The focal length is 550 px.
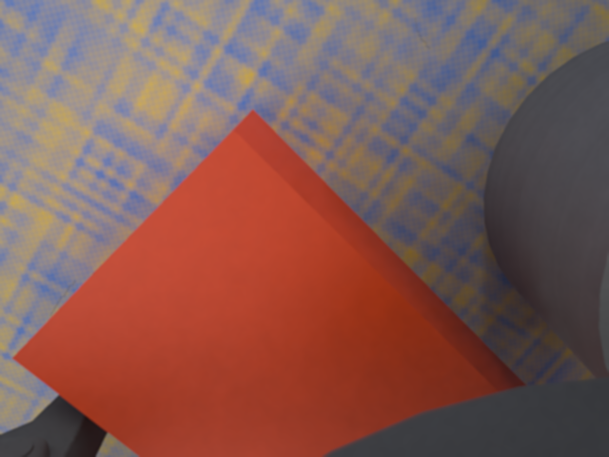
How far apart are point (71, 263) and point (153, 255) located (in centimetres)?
3.7

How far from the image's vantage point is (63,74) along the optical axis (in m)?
0.090

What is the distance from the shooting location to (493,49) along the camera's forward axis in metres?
0.089

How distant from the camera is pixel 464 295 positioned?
0.102m

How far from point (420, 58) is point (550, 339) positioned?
0.190ft

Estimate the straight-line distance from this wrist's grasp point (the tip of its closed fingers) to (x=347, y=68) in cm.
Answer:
5.8

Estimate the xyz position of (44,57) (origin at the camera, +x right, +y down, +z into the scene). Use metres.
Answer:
(-0.042, -0.028, 0.089)

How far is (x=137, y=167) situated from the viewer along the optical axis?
0.094 m

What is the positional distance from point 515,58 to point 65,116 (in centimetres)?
7.4

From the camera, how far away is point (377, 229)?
9.8 centimetres

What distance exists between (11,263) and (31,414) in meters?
0.032

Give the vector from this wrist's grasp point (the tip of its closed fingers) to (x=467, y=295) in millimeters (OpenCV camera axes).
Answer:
(11, -17, 5)

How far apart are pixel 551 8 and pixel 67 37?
0.252ft

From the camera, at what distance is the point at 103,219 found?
0.097 m

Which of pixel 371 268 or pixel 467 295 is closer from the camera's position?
pixel 371 268

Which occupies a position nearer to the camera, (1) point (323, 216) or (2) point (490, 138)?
(1) point (323, 216)

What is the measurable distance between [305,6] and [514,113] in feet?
0.126

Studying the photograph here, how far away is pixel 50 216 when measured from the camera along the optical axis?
0.318 ft

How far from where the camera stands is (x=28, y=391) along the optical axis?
108 mm

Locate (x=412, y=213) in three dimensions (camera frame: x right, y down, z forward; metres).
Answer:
(0.019, -0.003, 0.097)

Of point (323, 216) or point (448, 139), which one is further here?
point (448, 139)

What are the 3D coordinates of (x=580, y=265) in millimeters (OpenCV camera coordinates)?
(31, 4, 63)

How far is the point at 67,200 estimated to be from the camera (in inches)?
3.78
